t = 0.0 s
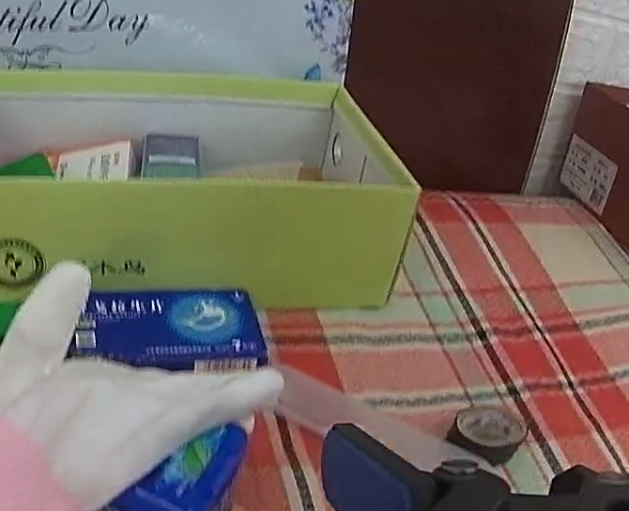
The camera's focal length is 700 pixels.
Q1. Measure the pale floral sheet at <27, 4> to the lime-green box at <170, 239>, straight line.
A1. 203 mm

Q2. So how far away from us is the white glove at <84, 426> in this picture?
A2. 245 mm

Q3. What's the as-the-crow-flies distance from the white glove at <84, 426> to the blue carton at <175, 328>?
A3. 125 mm

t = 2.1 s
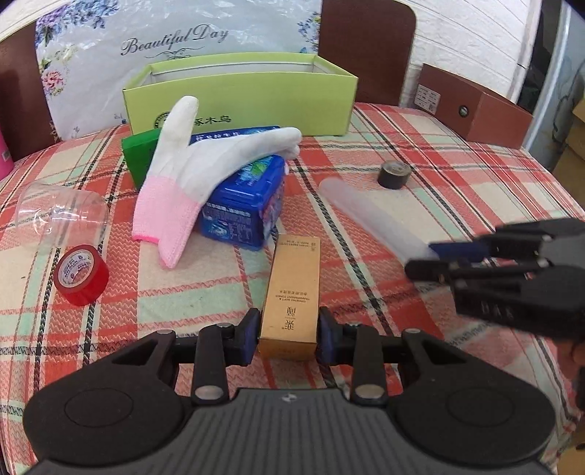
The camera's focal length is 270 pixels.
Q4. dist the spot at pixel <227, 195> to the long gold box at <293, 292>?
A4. 75 mm

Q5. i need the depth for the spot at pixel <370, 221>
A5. 240 mm

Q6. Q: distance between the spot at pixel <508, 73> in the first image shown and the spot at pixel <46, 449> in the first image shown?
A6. 489 mm

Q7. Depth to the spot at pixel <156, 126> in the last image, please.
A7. 265 mm

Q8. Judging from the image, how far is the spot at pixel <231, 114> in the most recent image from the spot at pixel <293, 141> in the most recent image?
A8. 137 mm

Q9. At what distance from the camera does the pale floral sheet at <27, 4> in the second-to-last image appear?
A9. 422 mm

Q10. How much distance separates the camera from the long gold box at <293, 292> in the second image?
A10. 148 mm

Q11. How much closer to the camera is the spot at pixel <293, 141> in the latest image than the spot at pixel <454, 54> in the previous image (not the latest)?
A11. 362 mm

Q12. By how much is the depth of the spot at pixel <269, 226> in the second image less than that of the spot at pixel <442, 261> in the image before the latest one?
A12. 307 mm

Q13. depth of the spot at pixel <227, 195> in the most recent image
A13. 170 mm

